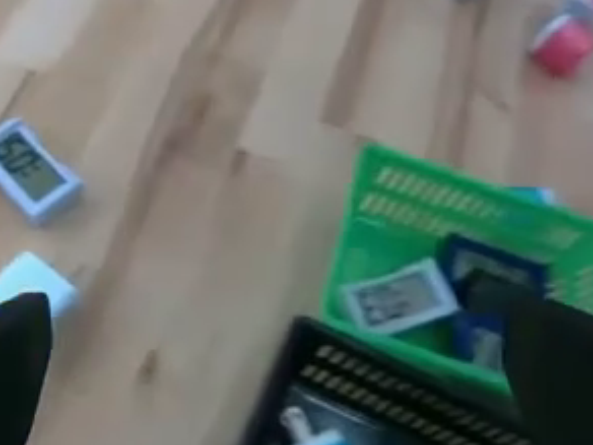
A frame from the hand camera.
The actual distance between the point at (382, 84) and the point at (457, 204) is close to 12cm.
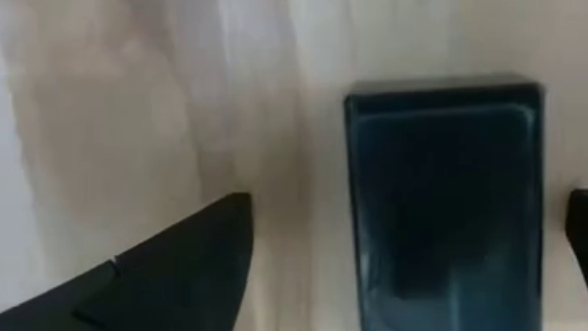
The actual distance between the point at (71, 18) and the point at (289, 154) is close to 4cm.
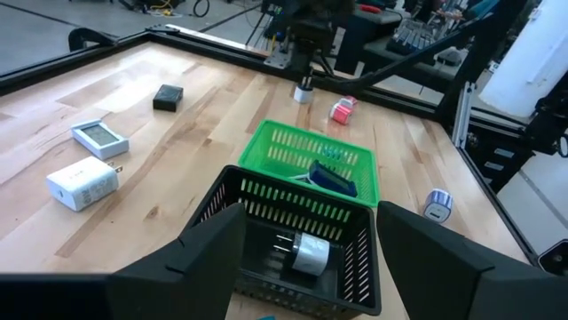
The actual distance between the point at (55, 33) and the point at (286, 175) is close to 327cm.
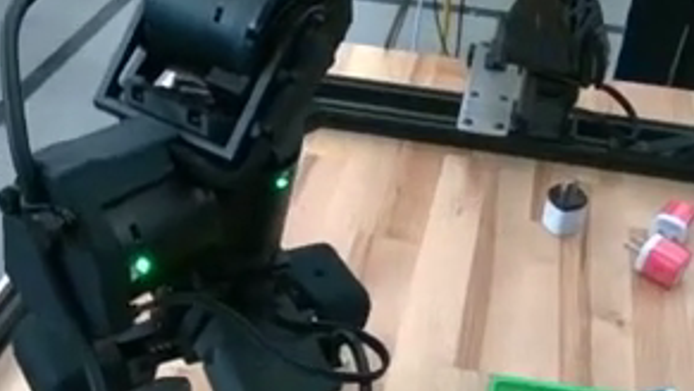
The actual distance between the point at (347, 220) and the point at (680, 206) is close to 29cm.
